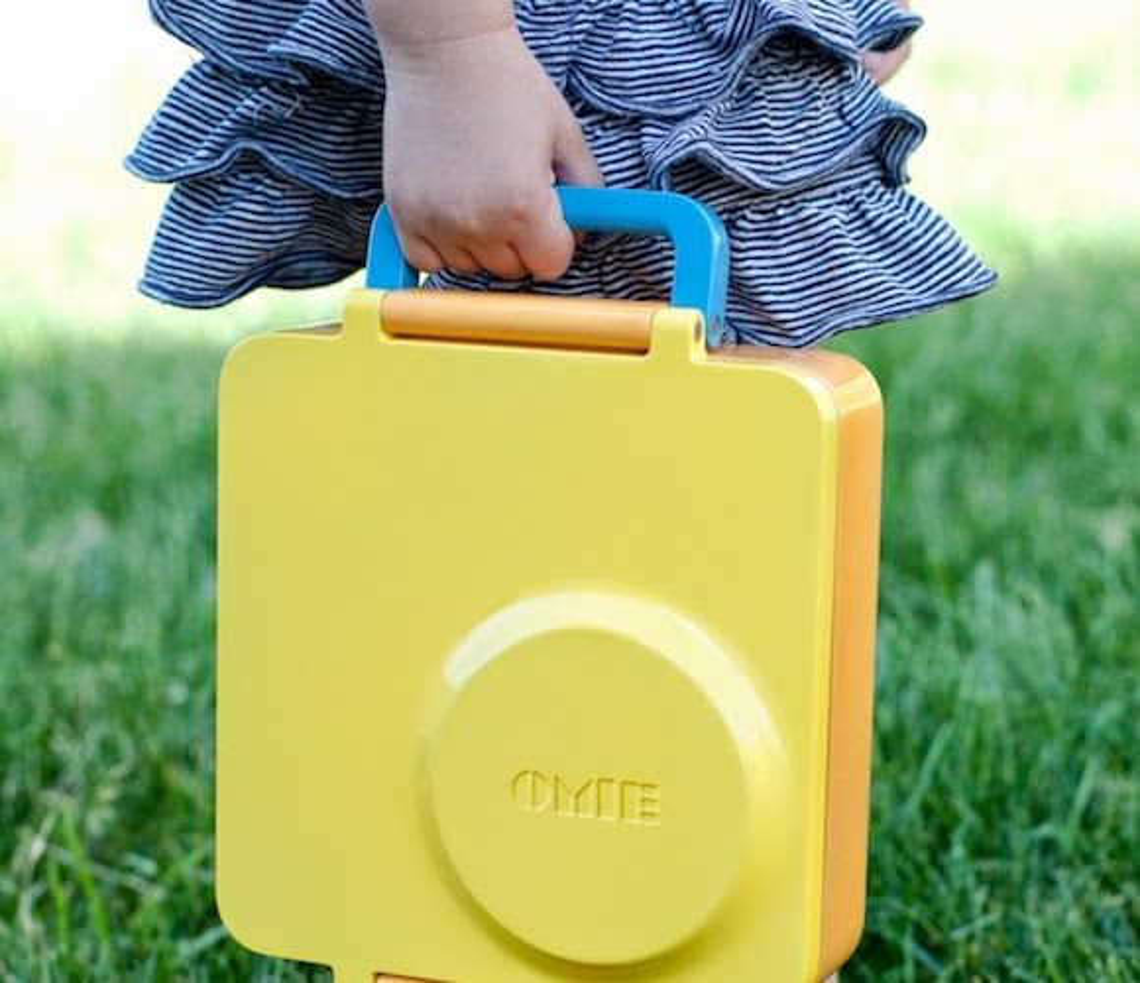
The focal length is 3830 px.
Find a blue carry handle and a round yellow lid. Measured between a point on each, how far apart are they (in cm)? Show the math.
Blue carry handle: pixel (610, 217), depth ≈ 124.7 cm
Round yellow lid: pixel (598, 775), depth ≈ 125.4 cm
Offset in the image plane ≈ 18.2 cm
Depth offset = 125.4 - 124.7 = 0.7 cm
Total distance = √(offset in the image plane² + depth offset²) = √(18.2² + 0.7²) = 18.2 cm
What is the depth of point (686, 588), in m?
1.24
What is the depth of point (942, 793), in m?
1.62
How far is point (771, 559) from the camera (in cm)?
122.7
